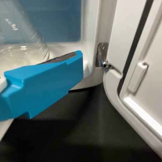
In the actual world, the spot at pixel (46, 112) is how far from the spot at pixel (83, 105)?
0.049 metres

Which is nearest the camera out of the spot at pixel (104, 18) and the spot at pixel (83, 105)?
the spot at pixel (104, 18)

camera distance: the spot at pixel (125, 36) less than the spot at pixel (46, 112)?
yes

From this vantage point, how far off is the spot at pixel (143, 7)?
0.101 metres

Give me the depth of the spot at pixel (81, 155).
0.154 metres

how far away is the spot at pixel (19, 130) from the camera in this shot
0.173 metres

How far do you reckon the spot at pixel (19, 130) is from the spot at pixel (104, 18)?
0.152 metres

